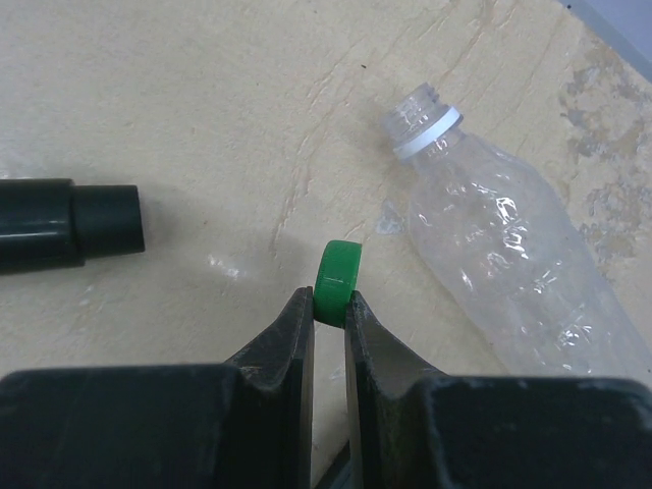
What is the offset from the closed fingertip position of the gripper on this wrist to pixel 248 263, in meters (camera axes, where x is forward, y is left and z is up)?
(0.026, 0.036, 0.012)

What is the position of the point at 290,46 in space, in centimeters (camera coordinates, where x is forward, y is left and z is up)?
(18.4, 2.0, 9.4)

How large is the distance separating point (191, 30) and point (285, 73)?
43 mm

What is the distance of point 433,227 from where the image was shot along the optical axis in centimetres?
18.0

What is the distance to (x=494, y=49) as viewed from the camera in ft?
0.756

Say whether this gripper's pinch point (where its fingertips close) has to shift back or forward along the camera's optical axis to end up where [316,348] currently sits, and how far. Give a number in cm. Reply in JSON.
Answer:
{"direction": "forward", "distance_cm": 3.8}

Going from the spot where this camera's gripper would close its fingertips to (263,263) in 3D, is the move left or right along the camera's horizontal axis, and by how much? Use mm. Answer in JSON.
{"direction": "left", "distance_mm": 30}

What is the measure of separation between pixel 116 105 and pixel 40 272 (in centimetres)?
7.0

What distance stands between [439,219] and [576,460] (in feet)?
0.504

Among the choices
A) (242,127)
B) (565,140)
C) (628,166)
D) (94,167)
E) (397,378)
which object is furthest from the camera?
(628,166)

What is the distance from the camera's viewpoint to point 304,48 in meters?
0.186

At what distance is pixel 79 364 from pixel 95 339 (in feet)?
0.034

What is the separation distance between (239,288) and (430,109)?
0.358 feet

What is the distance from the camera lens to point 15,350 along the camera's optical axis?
0.472 feet

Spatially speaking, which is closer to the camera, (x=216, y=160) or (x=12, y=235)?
(x=12, y=235)

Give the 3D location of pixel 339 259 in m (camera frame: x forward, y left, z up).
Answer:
(0.132, -0.002, -0.003)

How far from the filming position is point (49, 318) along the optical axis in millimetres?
148

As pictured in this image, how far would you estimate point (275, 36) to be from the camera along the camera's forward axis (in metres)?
0.181

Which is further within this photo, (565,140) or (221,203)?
(565,140)

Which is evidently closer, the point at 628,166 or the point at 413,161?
the point at 413,161

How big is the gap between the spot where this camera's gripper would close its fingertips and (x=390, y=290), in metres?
0.061

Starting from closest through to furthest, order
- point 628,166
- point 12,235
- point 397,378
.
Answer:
1. point 397,378
2. point 12,235
3. point 628,166

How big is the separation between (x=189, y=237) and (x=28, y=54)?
0.287 feet

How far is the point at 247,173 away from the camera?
0.176m

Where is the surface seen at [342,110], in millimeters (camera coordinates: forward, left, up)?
(194, -4, 68)

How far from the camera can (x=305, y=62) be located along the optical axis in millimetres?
186

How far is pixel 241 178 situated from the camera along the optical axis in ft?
0.574
